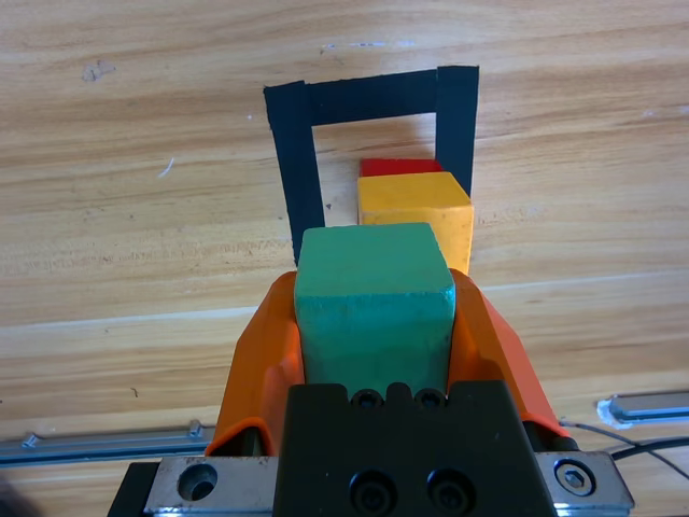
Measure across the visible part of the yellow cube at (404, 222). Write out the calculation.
True size ≈ 4.1 cm
Edges: (360, 222), (473, 222)
Size in the image = 473 - 360 = 113 px
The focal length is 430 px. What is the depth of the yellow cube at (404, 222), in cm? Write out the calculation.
Distance from the camera = focal length · true size / size in the image = 430 · 4.1 / 113 = 15.6 cm
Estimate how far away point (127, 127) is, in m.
0.212
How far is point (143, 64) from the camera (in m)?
0.196
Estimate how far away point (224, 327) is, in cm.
28.2
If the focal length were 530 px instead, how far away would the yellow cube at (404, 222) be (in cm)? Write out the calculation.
Distance from the camera = focal length · true size / size in the image = 530 · 4.1 / 113 = 19.2 cm
